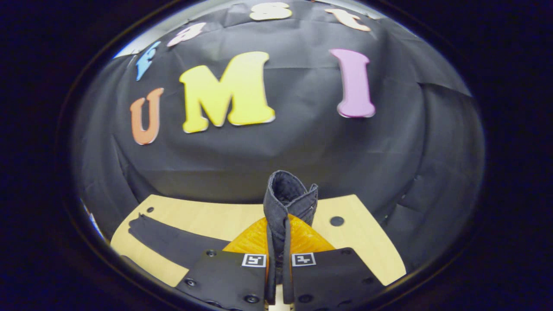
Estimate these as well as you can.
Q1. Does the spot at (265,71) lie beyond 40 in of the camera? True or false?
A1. False

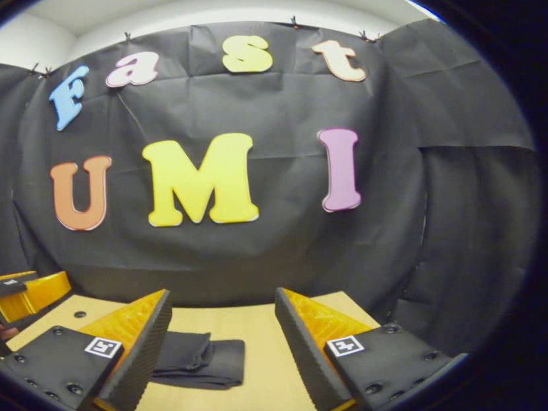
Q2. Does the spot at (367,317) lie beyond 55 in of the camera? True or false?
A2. False

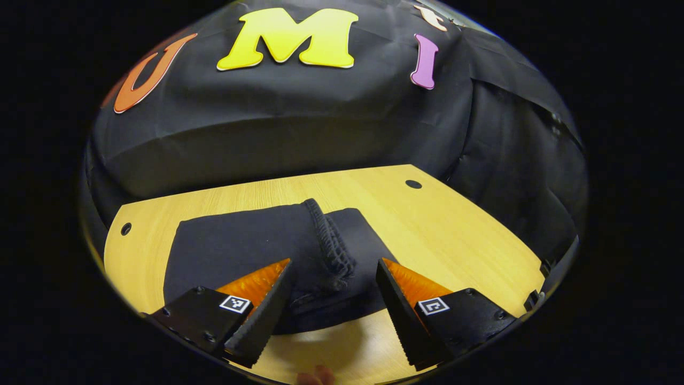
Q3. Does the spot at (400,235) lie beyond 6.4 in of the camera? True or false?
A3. True

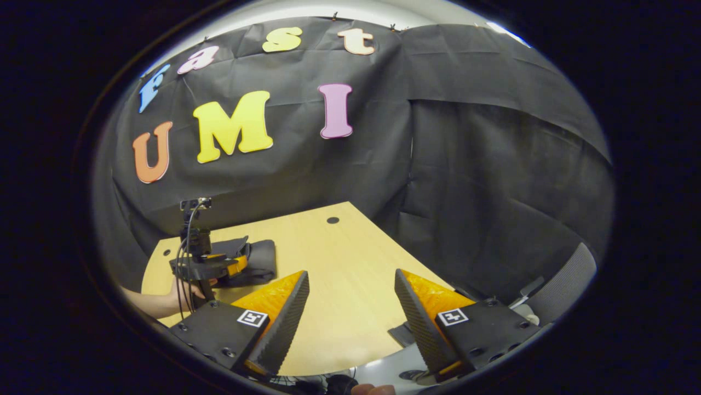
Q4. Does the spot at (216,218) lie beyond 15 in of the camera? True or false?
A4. True

